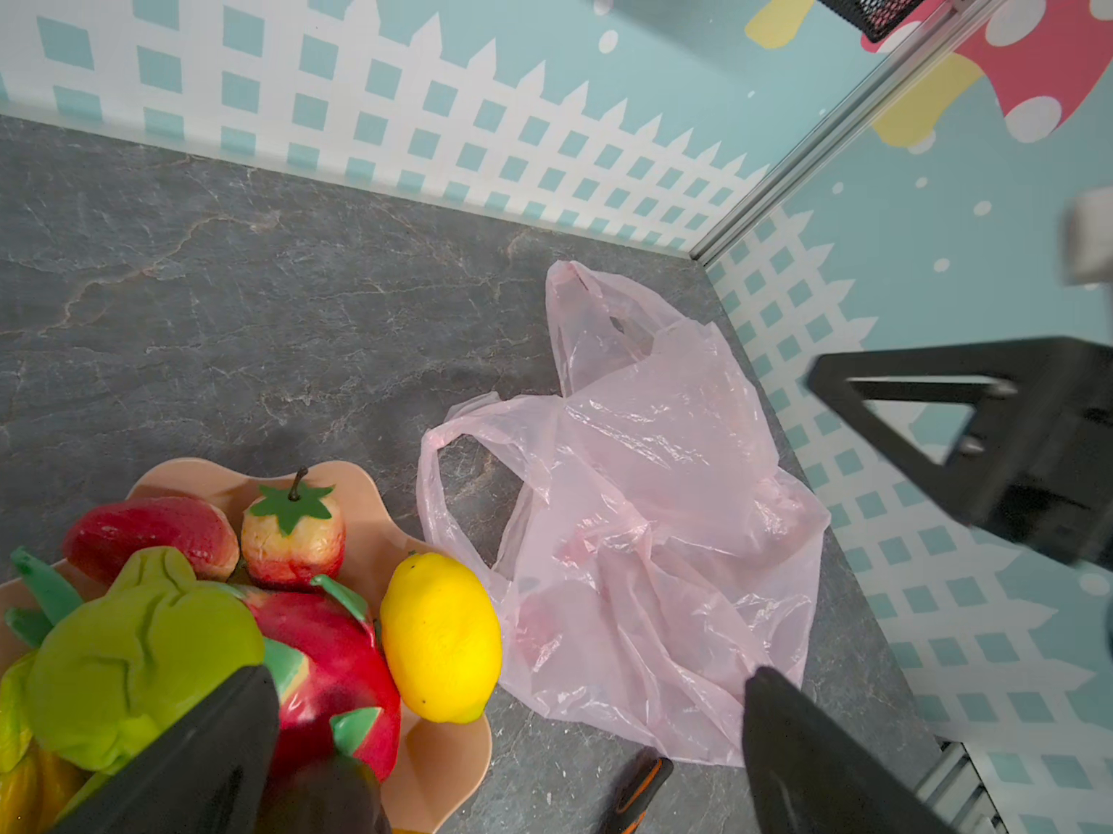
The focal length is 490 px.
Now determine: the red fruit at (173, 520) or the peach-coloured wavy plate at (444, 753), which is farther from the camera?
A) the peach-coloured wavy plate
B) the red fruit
A
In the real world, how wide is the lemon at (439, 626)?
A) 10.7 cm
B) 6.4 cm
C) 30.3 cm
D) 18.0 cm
B
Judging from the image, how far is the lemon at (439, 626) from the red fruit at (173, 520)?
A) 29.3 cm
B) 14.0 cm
B
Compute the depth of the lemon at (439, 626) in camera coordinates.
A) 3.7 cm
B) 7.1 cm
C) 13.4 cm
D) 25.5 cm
D
